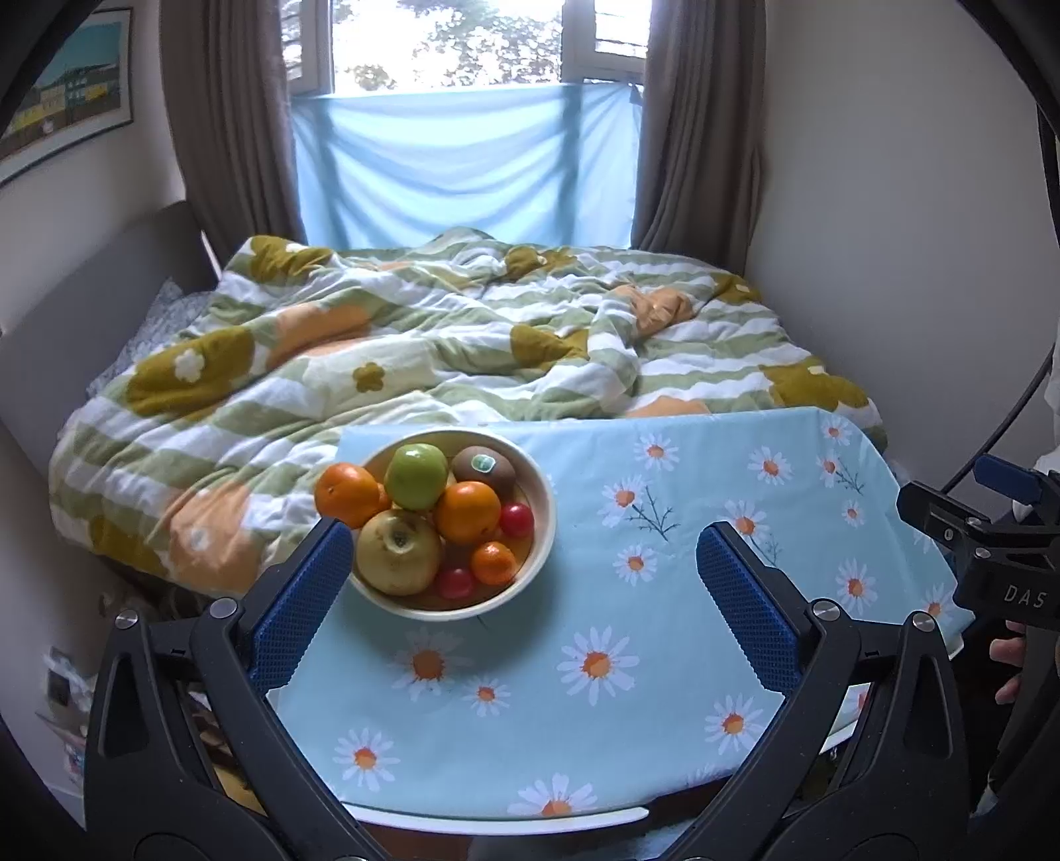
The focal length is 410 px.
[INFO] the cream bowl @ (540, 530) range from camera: 34.3cm
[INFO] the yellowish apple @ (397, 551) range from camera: 27.9cm
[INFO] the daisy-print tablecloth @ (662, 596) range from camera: 31.5cm
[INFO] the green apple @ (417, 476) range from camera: 31.0cm
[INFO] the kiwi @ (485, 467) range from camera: 36.6cm
